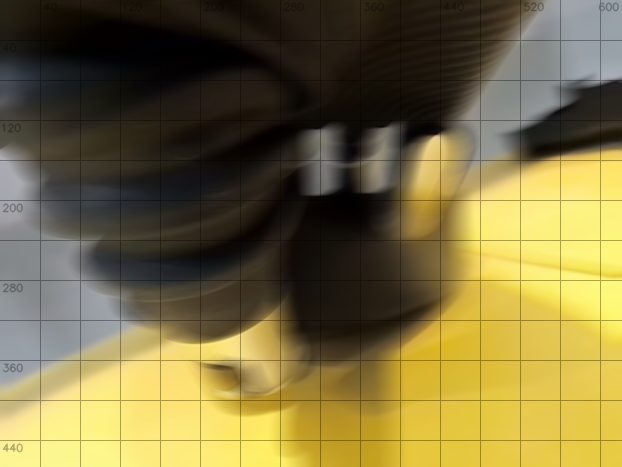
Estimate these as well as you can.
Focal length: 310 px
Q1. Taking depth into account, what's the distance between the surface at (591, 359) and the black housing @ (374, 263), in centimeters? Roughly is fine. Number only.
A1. 8

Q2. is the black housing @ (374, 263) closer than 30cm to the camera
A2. Yep

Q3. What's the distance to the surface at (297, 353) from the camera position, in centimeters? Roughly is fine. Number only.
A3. 13

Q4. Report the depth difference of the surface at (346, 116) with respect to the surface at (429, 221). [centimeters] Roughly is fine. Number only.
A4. -4

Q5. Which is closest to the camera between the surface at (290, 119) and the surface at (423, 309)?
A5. surface at (290, 119)

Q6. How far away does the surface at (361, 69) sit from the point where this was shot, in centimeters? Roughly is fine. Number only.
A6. 7

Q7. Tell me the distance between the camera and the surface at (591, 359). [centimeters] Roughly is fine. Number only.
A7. 11

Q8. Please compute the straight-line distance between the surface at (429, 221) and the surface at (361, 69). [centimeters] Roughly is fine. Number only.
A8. 7

